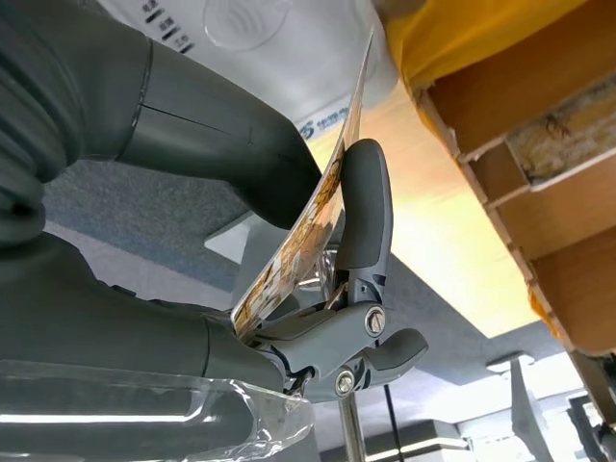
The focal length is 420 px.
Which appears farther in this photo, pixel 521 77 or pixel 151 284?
pixel 151 284

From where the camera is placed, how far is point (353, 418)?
56.26 inches

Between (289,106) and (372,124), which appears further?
(372,124)

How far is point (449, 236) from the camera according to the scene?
1.201 ft

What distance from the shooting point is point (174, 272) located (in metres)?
1.74

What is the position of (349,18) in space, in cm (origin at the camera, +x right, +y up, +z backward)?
(1.8, 9.0, -17.4)

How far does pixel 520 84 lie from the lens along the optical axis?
0.544ft

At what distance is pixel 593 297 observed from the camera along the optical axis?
8.72 inches

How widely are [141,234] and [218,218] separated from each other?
0.951 ft

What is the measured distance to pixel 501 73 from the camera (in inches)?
6.82

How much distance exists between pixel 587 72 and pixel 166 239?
1.54m

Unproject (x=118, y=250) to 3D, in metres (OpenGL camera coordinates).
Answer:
(-0.703, -0.074, -1.580)

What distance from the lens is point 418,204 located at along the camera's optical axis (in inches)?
12.83

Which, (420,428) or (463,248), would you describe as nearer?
(463,248)

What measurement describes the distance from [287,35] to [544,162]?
4.50 inches

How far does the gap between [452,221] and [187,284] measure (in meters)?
1.62

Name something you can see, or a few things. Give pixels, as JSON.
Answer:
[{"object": "ID card", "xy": [308, 221]}]

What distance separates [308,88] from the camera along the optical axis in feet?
0.65
